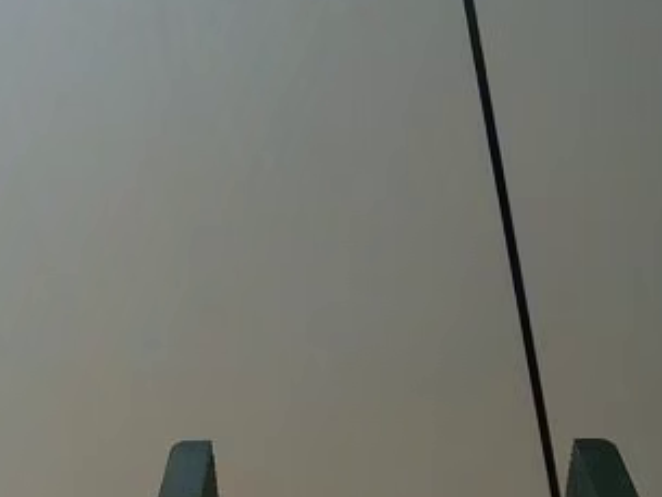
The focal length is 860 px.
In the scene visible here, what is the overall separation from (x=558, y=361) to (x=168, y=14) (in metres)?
0.217

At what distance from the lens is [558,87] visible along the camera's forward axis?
34.7 centimetres

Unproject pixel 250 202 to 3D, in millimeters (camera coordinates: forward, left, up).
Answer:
(361, 34, 19)

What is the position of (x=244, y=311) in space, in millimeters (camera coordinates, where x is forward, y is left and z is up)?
(365, 37, -27)

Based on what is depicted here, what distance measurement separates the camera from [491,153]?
35.2 cm

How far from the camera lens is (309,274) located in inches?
14.23

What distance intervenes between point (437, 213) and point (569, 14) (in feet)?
0.312

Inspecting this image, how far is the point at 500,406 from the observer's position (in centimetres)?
36.0

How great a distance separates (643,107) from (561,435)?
0.459 ft

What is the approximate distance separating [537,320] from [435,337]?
4.3 centimetres

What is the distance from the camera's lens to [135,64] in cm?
36.0

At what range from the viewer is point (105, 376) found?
1.220 feet

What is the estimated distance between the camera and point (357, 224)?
14.11 inches

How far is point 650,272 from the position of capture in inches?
13.76

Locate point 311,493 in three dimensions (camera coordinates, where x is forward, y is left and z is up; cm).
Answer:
(36.9, 0.8, -10.8)

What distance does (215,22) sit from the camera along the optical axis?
356 mm

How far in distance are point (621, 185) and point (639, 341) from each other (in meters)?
0.065

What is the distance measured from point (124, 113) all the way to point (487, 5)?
0.155 m

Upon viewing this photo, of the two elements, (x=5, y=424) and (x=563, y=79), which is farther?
(x=5, y=424)

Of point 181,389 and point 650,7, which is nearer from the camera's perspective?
point 650,7
